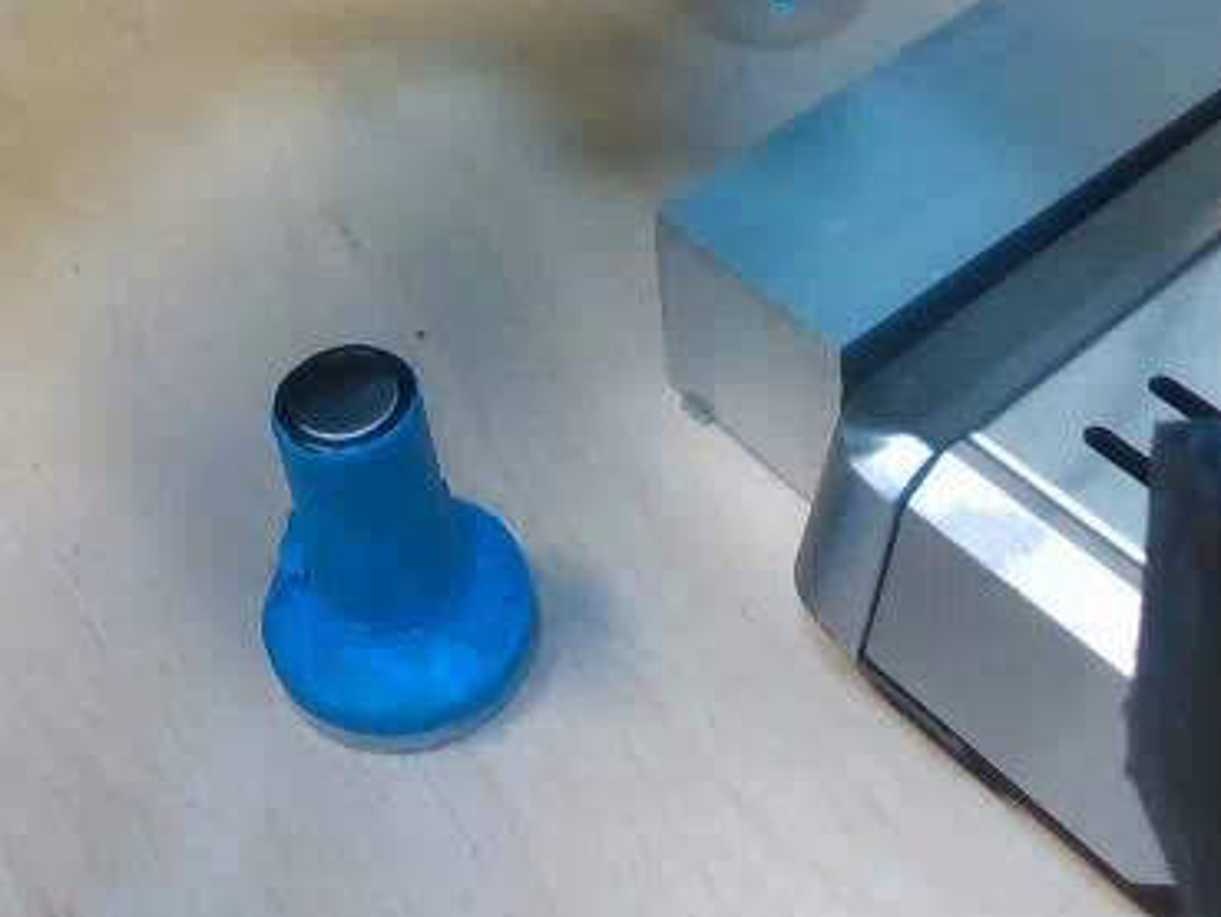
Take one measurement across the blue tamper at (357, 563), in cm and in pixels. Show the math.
Real size ≈ 4.4 cm
Edge pixels: (263, 621), (461, 500)
Size in pixels = sqrt((461 - 263)^2 + (621 - 500)^2) = 232 px
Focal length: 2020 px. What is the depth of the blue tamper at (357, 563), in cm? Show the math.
Depth = focal length * real size / size in pixels = 2020 * 4.4 / 232 = 38.3 cm
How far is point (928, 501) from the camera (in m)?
0.324
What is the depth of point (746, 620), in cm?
37.6
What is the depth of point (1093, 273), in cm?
35.5
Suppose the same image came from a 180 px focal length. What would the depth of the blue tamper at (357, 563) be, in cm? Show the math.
Depth = focal length * real size / size in pixels = 180 * 4.4 / 232 = 3.4 cm
